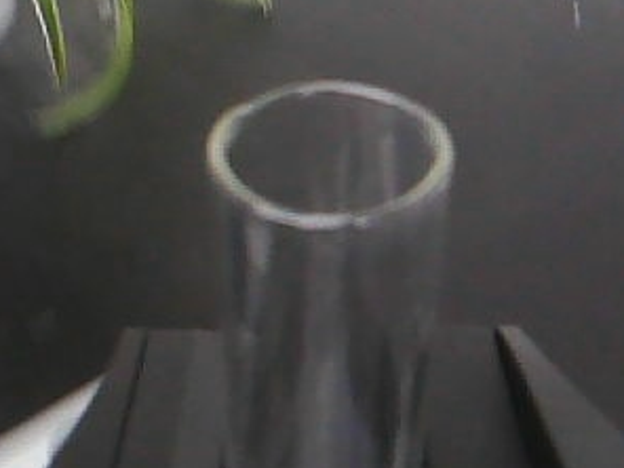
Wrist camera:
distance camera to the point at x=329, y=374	93 millimetres
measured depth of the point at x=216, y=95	608 millimetres
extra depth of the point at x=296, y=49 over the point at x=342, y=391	557 millimetres
